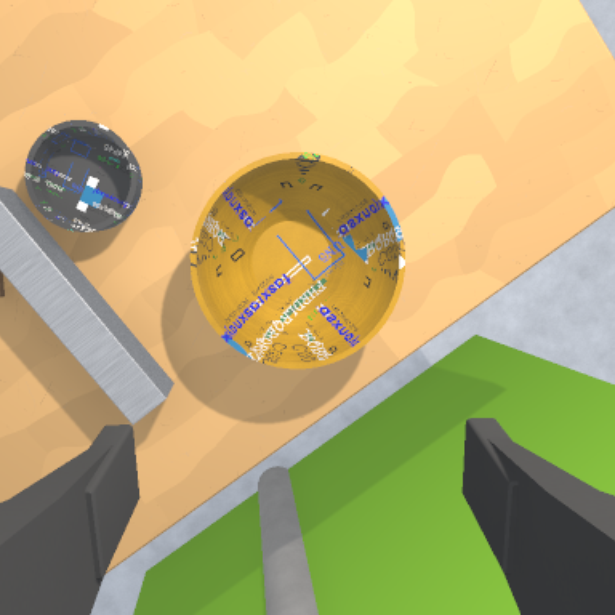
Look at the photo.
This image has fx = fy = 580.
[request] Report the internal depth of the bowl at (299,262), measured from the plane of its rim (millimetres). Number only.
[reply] 53
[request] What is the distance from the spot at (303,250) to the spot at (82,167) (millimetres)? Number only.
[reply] 170
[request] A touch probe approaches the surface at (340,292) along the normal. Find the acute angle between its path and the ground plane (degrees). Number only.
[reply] 44
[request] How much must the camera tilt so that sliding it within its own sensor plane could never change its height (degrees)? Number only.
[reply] 9
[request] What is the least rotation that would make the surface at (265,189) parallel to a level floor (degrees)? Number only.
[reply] 54
